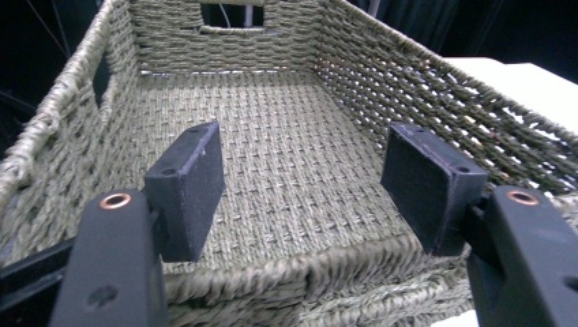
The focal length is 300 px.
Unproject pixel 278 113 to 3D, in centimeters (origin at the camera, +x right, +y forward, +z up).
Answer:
(-1.3, 35.9, 6.1)

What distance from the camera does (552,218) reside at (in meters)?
0.064

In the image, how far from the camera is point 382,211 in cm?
25.4

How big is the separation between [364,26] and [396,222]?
21.4 centimetres

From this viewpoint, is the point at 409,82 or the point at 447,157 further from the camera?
the point at 409,82

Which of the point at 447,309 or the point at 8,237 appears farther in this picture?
the point at 447,309

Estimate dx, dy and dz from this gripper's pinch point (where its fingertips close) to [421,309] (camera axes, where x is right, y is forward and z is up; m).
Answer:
(0.067, 0.051, -0.083)

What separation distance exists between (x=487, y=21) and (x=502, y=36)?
0.281 ft

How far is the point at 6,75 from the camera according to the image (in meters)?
1.089

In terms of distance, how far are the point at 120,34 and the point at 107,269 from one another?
290 mm

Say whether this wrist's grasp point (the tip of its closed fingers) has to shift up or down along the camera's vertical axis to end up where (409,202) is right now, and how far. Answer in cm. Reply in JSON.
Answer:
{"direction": "down", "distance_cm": 1.7}

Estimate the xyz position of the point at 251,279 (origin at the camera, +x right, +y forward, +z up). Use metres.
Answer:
(-0.010, 0.081, -0.032)

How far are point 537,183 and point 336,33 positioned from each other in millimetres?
286

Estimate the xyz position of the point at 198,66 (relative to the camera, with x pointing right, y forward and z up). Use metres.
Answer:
(-0.124, 0.401, 0.133)

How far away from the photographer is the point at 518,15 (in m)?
1.126

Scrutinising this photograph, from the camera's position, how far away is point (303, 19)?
0.405 m

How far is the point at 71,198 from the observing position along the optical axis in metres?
0.134

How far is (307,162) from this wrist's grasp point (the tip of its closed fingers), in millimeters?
187

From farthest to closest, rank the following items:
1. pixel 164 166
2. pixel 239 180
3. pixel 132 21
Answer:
1. pixel 132 21
2. pixel 239 180
3. pixel 164 166

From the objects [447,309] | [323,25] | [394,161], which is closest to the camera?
[394,161]

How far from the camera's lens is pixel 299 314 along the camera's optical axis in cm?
9.8

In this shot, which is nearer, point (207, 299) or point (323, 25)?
point (207, 299)

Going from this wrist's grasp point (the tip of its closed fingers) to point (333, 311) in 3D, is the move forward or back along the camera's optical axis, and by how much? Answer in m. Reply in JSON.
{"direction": "forward", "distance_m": 0.023}

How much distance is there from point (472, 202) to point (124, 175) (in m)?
0.249

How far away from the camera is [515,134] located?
0.187 m

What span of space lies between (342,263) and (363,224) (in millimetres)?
160

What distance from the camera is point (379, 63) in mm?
304
